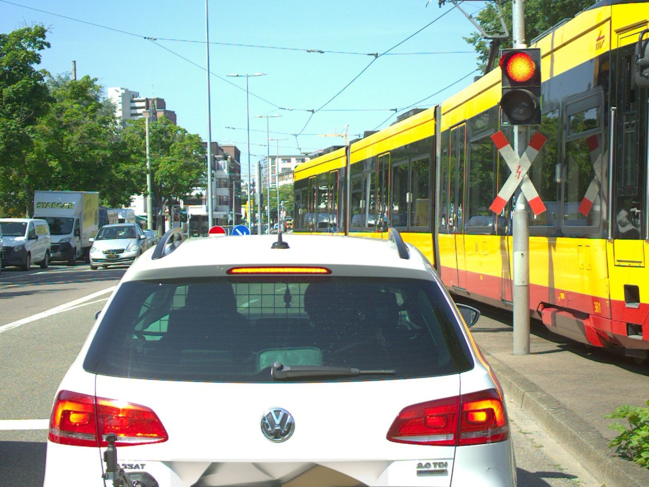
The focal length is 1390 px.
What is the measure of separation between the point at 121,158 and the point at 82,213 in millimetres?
16077

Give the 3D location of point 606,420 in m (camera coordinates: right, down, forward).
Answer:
(1.92, 1.19, 9.47)

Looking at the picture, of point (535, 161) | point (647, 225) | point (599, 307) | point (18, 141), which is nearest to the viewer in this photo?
point (647, 225)

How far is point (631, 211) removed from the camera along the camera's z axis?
1205 centimetres

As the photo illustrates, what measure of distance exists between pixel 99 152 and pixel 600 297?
55447mm

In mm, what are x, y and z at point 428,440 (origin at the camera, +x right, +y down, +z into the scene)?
(335, 629, 4472)

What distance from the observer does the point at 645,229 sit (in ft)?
37.6

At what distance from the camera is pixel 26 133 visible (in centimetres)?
5442

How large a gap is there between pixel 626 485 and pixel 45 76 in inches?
1977

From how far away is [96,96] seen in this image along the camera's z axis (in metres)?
72.9

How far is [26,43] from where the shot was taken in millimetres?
55366

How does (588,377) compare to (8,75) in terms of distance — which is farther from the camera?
(8,75)

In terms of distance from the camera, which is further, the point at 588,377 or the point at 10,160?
the point at 10,160

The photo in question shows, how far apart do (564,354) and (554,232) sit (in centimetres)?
124

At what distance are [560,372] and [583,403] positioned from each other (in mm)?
2124

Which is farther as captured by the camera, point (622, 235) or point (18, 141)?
point (18, 141)

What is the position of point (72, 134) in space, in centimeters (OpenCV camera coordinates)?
(-1198, -514, 6605)

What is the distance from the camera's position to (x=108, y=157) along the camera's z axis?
66.2 meters

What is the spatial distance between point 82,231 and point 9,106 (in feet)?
20.4

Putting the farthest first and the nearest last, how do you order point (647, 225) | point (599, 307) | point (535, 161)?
point (535, 161) > point (599, 307) > point (647, 225)

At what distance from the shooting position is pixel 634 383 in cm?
1140

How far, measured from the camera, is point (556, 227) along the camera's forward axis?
13799 mm

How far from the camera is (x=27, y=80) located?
55.8 meters
